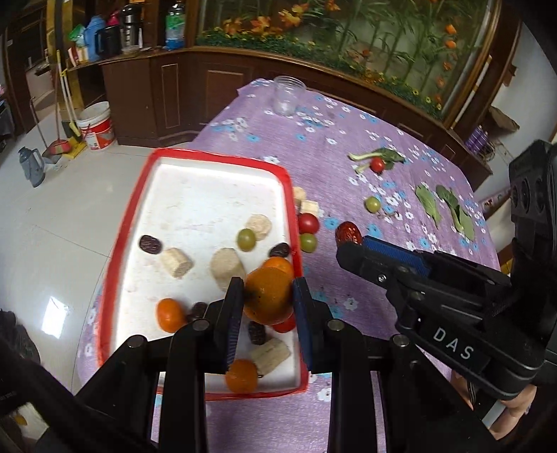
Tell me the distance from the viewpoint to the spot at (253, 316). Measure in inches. Roughly 4.8 in
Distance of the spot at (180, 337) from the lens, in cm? Roughly 6.7 cm
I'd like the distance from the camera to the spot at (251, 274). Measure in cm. Roughly 12.9 cm
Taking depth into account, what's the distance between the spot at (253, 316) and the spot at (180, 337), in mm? Roughly 59 mm
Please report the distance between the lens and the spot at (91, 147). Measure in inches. Roughly 47.9 in
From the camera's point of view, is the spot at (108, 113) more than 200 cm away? No
